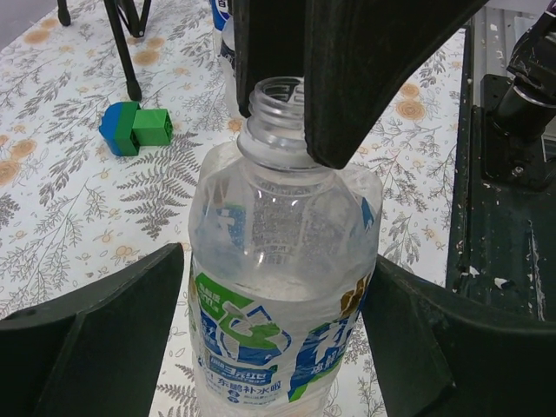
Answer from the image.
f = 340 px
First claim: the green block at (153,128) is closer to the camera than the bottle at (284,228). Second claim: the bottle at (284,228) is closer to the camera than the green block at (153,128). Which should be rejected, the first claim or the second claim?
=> The first claim
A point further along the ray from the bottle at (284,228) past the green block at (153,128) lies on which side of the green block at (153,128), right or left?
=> Left
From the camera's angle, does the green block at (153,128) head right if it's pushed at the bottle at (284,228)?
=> Yes
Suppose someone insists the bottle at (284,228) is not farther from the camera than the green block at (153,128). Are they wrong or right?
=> Right
